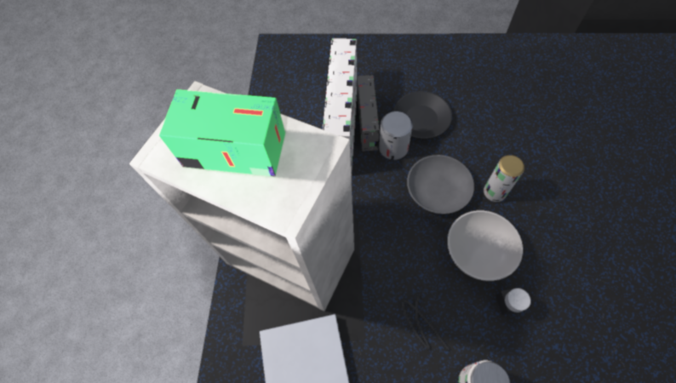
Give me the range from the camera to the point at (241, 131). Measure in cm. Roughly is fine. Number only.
49
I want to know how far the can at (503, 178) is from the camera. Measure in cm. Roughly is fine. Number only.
91
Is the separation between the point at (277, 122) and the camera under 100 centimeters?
Yes
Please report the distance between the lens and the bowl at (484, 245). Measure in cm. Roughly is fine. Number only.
96
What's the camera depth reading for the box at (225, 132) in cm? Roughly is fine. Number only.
49
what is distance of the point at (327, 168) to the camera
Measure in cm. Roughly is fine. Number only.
54
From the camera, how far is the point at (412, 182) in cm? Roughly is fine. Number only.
102
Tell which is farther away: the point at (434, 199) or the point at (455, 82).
point at (455, 82)
